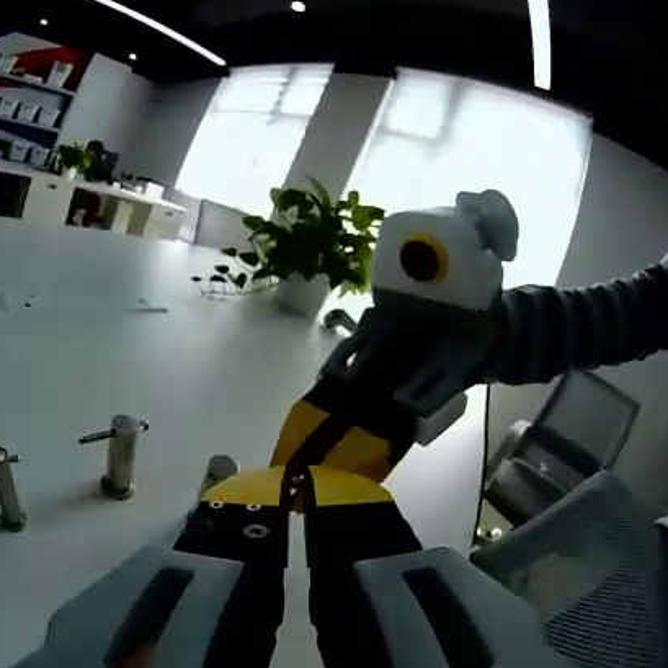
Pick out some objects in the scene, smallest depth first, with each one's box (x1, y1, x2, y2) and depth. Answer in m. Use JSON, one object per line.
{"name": "metal pin", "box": [78, 415, 149, 500], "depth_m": 0.202}
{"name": "green potted plant", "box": [193, 178, 384, 315], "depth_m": 0.842}
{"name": "green potted plant", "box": [59, 144, 91, 180], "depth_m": 2.461}
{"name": "white box", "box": [47, 62, 73, 88], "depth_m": 3.109}

